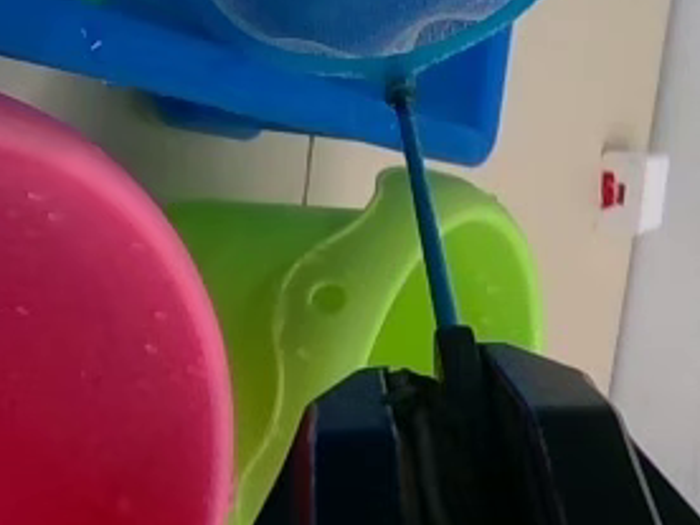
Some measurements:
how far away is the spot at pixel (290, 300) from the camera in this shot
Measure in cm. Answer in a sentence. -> The estimated depth of the spot at pixel (290, 300) from the camera is 22 centimetres.
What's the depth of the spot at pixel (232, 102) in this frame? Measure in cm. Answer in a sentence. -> Relative to the camera, the spot at pixel (232, 102) sits at a depth of 20 centimetres.
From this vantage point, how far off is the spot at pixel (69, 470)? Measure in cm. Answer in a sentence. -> From where the picture was taken, the spot at pixel (69, 470) is about 19 centimetres away.
